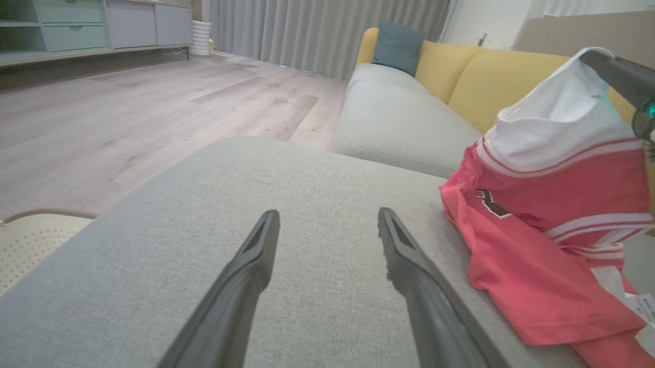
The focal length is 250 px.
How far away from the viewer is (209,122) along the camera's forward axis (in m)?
1.389

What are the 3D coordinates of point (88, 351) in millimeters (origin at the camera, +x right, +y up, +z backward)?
(-163, -107, -160)

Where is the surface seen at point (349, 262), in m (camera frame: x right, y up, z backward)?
(0.022, -0.068, -0.252)

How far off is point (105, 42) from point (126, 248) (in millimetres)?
2274

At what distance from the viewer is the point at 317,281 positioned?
0.228 m

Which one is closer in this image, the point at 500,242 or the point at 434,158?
the point at 500,242

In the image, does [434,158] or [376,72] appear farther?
[376,72]

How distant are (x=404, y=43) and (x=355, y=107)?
198.9 cm

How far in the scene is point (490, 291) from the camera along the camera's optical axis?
0.237 m

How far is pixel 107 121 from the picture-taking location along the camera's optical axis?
1.161 m

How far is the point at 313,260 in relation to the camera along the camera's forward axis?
0.246m

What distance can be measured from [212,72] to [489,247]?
2.731m

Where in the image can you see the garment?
[542, 225]

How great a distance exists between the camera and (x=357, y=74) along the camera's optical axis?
1860 millimetres

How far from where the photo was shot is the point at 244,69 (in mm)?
2735

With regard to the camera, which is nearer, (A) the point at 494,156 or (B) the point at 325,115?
(A) the point at 494,156

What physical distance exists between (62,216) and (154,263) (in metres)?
0.488

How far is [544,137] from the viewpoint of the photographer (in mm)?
230
